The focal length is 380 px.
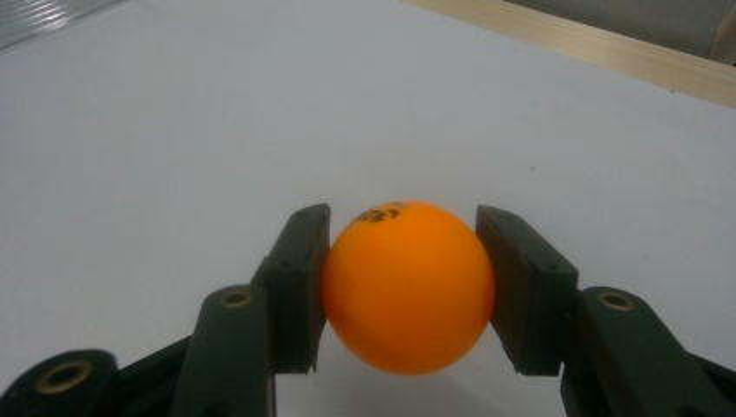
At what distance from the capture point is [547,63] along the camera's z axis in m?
0.26

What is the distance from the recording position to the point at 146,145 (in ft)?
0.69

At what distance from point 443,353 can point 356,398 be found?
3.03 inches

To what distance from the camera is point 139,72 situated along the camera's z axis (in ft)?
0.82

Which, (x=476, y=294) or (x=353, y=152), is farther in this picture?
(x=353, y=152)

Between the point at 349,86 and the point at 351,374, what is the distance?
172mm

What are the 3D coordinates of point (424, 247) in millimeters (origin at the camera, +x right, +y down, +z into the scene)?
(11, 7, 71)

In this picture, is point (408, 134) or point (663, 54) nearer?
point (408, 134)

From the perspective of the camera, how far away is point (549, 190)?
190 millimetres

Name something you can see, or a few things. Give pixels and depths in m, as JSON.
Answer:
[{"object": "ball", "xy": [405, 287], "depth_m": 0.068}]

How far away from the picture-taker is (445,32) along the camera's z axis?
0.917 ft

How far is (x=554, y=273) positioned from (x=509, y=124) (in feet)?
0.56

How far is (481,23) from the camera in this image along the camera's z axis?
0.33m

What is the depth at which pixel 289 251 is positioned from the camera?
7.6cm

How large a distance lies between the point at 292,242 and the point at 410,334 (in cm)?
3.1

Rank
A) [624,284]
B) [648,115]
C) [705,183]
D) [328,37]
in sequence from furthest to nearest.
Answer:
[328,37] → [648,115] → [705,183] → [624,284]

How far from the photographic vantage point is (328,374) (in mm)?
139

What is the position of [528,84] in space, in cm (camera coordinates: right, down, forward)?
(10.4, -8.0, 24.2)
